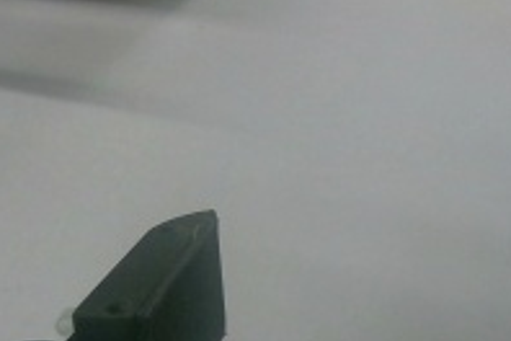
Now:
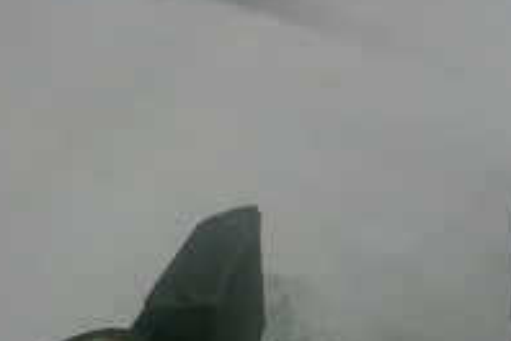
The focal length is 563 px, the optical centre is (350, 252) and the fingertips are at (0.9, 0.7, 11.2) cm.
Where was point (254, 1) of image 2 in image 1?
[78, 95]
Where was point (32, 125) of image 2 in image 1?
out of view
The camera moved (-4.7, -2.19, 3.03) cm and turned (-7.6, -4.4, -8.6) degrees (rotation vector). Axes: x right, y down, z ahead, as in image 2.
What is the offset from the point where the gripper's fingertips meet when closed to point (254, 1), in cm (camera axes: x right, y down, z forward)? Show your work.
In image 1: (78, 95)
Lens distortion: small
Corrected for the turn = (78, 95) rotated by (7.6, 4.4, 8.6) degrees = (149, -20)
Parallax in x = 149 − 254 = -105 px
Pixels from centre = 149 − 350 = -201 px
Depth = (focal length × move right − pixels from centre × move ahead) ÷ parallax = (563 × (-4.7) − (-201) × 3.03) ÷ (-105) = (-2646.1 − (-609.03)) ÷ (-105) = -2037.07 ÷ (-105) = 19.4 cm
Right of the camera = (x − centre x) × depth ÷ focal length = (254 − 350) × 19.4 ÷ 563 = -3.3 cm
Down from the camera = (y − centre y) × depth ÷ focal length = (1 − 252) × 19.4 ÷ 563 = -8.6 cm
Offset = (right, down, depth) − fingertips = (-3.3, -8.6, 19.4) − (0.9, 0.7, 11.2) = (-4.2, -9.3, 8.2) cm
Between the fingers? no
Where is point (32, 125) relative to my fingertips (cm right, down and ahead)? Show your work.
In image 1: out of view, so can't triangulate
Depth ≈ 17.7 cm
Right of the camera = (x − centre x) × depth ÷ focal length = (32 − 350) × 17.7 ÷ 563 = -10.0 cm
Down from the camera = (y − centre y) × depth ÷ focal length = (125 − 252) × 17.7 ÷ 563 = -4.0 cm
Offset = (right, down, depth) − fingertips = (-10.0, -4.0, 17.7) − (0.9, 0.7, 11.2) = (-10.9, -4.7, 6.5) cm
Between the fingers? no
